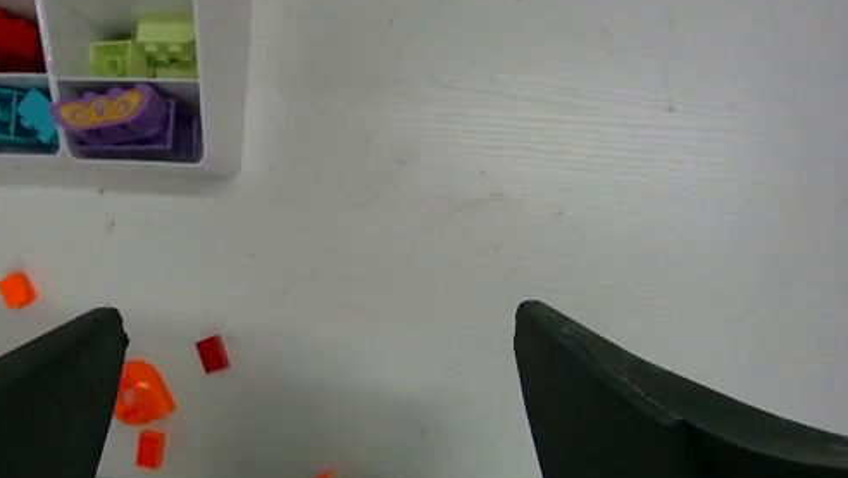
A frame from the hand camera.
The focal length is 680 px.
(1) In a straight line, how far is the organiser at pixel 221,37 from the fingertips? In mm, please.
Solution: 311 mm
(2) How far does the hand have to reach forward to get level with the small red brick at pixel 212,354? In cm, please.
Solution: 15.7 cm
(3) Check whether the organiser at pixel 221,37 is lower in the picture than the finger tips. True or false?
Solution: false
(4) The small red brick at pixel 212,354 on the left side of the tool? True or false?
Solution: true
